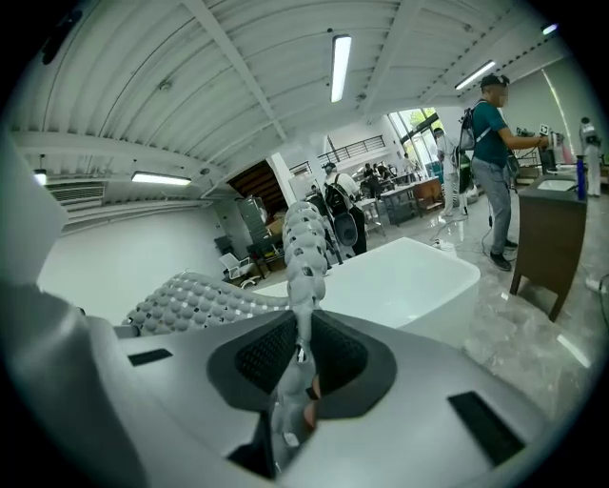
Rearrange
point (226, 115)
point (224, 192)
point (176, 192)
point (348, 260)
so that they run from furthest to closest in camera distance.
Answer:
point (224, 192)
point (176, 192)
point (226, 115)
point (348, 260)

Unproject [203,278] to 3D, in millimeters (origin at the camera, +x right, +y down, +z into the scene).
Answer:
(-237, 88, 281)

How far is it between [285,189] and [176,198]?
278.8 centimetres

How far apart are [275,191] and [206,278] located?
4.355 meters

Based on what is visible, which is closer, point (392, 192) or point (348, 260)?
point (348, 260)

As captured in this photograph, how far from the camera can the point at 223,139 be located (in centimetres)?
201.4

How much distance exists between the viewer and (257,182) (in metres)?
3.848

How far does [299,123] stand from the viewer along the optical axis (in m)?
2.518

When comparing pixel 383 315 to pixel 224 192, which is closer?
pixel 383 315

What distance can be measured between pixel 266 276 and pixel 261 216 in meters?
1.485

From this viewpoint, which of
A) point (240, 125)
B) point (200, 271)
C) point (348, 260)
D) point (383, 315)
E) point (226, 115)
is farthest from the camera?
point (200, 271)

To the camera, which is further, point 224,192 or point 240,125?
point 224,192

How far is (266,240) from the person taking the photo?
9.680 feet

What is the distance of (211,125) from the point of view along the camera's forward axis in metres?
1.554

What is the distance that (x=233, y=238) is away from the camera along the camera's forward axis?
15.117 ft

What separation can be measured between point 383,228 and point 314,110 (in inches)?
115.88

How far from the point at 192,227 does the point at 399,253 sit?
14.666 feet

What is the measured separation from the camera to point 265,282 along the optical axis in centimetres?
291.7

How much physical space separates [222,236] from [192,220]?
100.0cm

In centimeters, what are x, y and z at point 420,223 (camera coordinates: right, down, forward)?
(233.1, -34.2, 249.6)

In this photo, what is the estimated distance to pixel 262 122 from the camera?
2.055 m

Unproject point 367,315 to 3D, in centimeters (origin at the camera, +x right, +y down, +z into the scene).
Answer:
(25.7, 31.5, 53.8)

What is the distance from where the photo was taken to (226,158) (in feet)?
8.721
